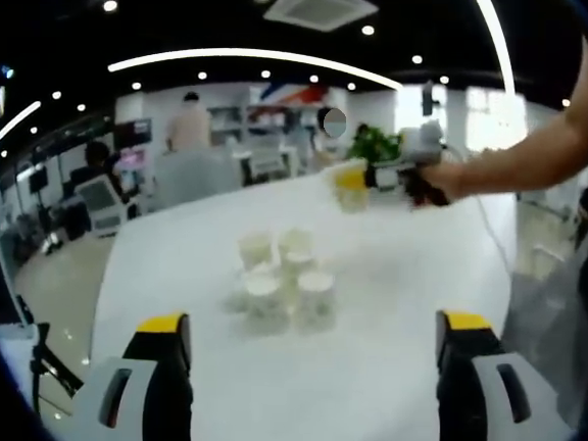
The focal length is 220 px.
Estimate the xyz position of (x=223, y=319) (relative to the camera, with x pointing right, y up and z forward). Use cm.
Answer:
(-12.7, -17.2, 34.2)

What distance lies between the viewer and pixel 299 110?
535.0cm

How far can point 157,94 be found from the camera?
3.59 m

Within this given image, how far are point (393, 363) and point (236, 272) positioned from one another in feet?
1.21

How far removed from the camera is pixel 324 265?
479mm

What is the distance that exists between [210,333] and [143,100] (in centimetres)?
536.8

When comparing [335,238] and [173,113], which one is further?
[173,113]

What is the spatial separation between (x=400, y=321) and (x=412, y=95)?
618.3 centimetres

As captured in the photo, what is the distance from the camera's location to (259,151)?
2891mm

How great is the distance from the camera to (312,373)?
0.797 ft

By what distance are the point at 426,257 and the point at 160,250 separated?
743 millimetres

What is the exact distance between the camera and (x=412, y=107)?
4576 millimetres

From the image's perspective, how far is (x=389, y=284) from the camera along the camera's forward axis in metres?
0.40

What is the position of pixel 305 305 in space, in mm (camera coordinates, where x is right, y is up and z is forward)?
(16, -124, 301)

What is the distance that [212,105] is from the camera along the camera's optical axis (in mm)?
4392

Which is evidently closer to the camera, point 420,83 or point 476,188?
point 476,188

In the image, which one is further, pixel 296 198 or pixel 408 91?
pixel 408 91
